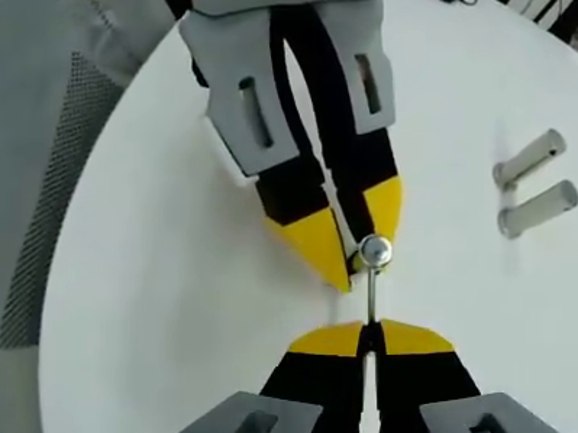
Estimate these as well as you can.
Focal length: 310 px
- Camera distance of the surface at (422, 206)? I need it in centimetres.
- 18.9 centimetres
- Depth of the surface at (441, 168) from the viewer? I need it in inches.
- 7.8 inches
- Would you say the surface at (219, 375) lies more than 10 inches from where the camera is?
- nope
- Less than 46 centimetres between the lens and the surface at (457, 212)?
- yep
